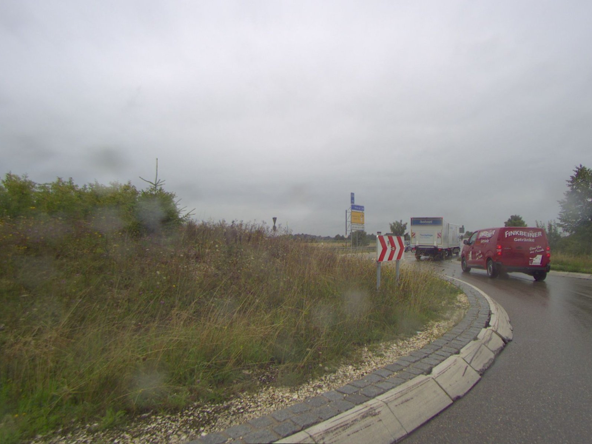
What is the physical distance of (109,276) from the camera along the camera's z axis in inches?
218

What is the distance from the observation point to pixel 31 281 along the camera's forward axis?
5064mm

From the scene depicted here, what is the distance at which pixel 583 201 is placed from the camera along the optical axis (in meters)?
23.9

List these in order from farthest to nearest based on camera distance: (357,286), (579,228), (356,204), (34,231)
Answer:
(356,204) → (579,228) → (357,286) → (34,231)

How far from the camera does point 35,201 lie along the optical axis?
11485 millimetres

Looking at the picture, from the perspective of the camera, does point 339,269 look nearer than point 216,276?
No

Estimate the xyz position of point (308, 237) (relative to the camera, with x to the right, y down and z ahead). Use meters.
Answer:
(0.43, 0.53, 12.61)

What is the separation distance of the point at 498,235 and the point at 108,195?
13.3 metres

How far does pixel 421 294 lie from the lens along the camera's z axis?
7194 mm

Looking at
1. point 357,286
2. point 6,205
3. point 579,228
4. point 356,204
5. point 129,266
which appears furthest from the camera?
point 356,204

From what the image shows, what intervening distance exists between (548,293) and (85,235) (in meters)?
14.4

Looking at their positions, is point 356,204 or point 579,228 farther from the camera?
point 356,204

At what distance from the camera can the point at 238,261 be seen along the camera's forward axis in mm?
7115

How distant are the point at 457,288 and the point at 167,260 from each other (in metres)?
6.52

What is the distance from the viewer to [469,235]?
16.8 m

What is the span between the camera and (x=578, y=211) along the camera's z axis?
24.1 m

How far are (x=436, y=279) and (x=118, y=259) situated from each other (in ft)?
24.2

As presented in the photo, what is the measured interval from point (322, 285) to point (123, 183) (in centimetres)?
955

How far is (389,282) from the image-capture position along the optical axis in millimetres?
7613

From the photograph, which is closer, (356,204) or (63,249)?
(63,249)

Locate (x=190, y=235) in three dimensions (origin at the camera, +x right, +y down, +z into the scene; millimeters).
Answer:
(-2440, 306, 8356)

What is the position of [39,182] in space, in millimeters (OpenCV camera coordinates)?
(-8148, -1194, 11364)

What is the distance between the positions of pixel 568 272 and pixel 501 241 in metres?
5.30
